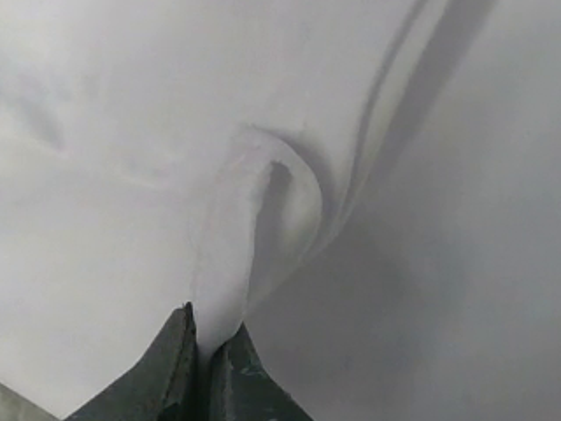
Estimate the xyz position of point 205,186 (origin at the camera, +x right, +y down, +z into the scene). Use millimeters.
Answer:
(-20, -6, 187)

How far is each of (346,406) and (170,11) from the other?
0.116 meters

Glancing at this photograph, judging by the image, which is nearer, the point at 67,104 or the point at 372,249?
the point at 372,249

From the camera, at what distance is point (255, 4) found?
0.184 meters

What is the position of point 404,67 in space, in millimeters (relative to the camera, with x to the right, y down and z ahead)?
(29, -33, 163)

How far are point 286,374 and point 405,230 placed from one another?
1.94 inches

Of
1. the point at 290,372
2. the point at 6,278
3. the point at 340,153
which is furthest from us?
the point at 6,278

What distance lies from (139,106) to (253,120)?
0.034 meters

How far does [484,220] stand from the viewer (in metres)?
0.169

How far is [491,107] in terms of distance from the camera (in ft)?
0.553

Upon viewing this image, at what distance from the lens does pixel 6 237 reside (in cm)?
20.3

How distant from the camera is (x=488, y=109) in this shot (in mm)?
169

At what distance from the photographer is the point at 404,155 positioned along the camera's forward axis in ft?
0.571

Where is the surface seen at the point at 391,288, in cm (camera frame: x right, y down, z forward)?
(2.8, 2.0, 17.6)

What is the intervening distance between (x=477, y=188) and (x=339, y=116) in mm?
39

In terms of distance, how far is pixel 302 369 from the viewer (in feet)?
0.593

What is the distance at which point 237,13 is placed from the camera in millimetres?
185

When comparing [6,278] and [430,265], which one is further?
[6,278]

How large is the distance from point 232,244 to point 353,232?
0.045 m

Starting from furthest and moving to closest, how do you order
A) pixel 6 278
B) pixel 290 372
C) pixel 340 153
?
pixel 6 278, pixel 290 372, pixel 340 153

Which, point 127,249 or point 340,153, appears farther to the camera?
point 127,249

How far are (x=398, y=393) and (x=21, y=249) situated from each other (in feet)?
0.382

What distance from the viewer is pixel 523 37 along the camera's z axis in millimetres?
166
